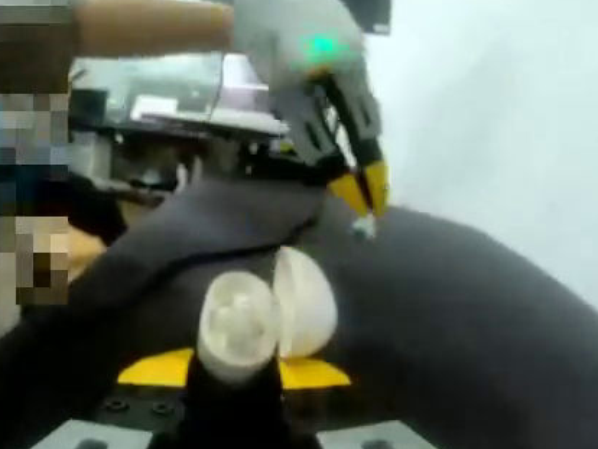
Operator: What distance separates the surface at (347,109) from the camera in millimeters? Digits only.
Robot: 223
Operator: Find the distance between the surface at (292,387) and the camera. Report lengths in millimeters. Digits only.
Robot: 89
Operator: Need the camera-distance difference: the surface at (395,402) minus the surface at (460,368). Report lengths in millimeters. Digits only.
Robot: -31
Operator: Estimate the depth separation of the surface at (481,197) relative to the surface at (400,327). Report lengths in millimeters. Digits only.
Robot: 563
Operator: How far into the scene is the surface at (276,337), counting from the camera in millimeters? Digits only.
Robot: 109
